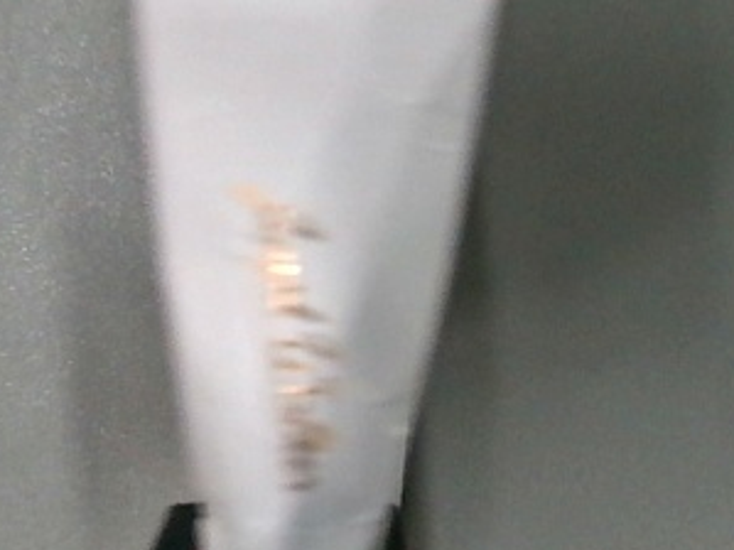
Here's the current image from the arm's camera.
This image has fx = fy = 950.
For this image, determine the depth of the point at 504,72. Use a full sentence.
The point at 504,72 has a depth from the camera of 20.6 centimeters.
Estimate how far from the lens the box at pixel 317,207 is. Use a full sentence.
The camera sees the box at pixel 317,207 at a depth of 12.9 centimeters.
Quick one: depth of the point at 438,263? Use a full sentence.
Relative to the camera, the point at 438,263 sits at a depth of 14.1 centimeters.
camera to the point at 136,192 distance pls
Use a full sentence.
The point at 136,192 is at a depth of 20.1 centimeters.
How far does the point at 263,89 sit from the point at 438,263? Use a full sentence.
Measured point to point, the point at 438,263 and the point at 263,89 are 3.7 centimeters apart.
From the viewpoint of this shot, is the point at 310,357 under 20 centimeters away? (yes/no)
yes
